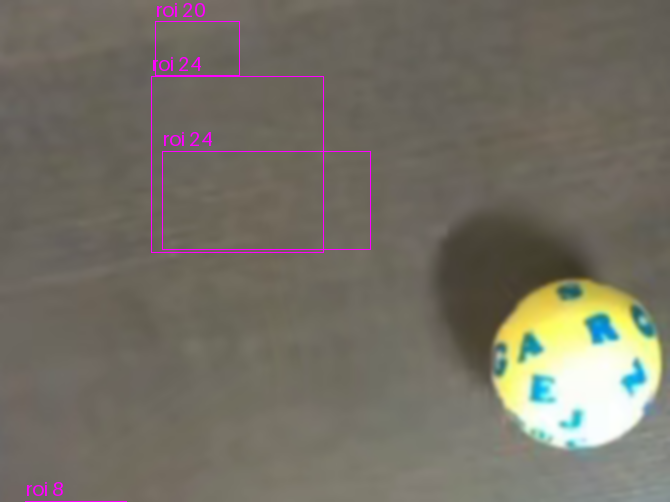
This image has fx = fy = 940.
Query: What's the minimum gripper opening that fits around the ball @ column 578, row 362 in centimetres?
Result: 6.4 centimetres
